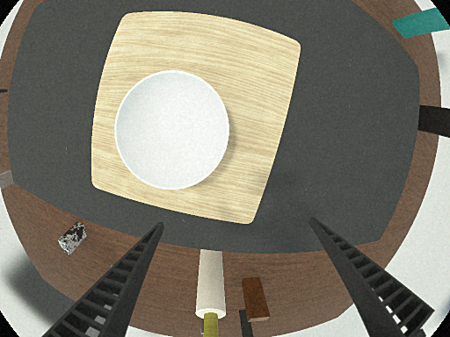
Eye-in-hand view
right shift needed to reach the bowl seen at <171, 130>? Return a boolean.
false

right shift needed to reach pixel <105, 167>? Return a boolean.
false

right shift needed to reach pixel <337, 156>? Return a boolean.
true

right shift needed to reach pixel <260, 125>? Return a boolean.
true

